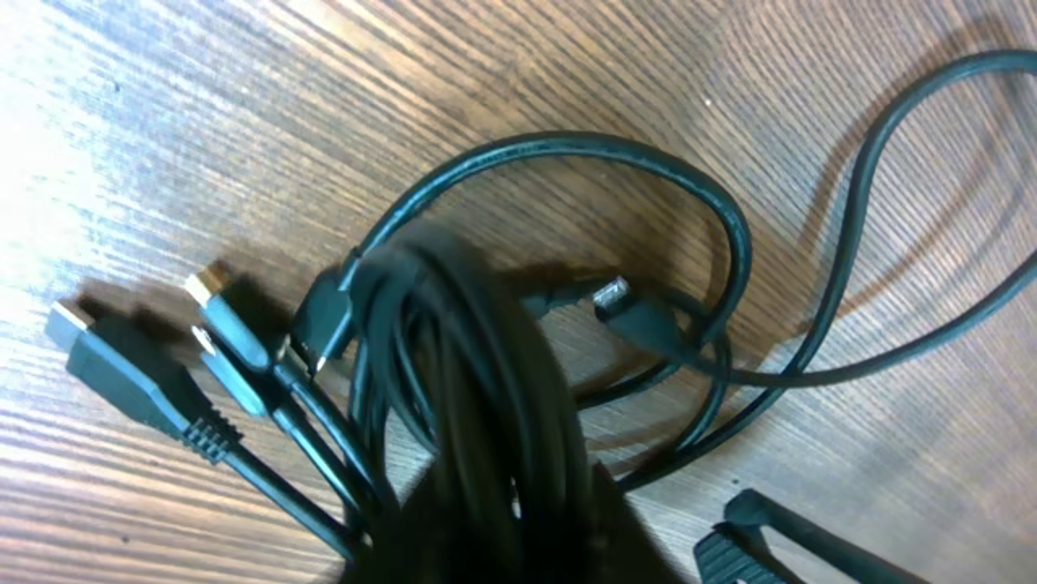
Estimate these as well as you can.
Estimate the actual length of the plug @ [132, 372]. Around 5.3 cm.
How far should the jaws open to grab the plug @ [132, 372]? Around 1.7 cm.
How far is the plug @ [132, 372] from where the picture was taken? Around 12.4 cm.
